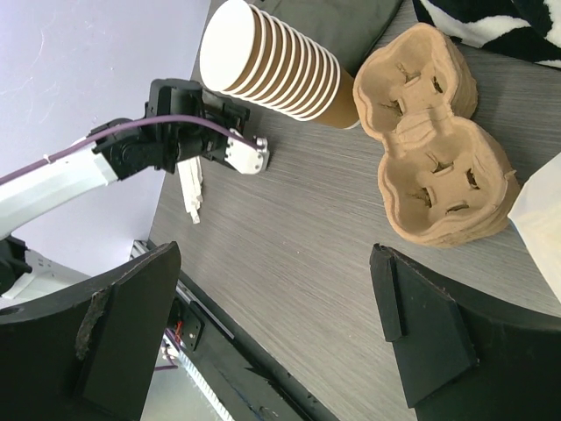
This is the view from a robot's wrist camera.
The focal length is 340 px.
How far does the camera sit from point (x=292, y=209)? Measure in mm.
551
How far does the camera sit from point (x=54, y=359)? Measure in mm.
69
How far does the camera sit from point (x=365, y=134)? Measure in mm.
471
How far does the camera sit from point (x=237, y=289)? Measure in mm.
626
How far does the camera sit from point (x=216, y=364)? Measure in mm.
637
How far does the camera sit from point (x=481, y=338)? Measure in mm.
70
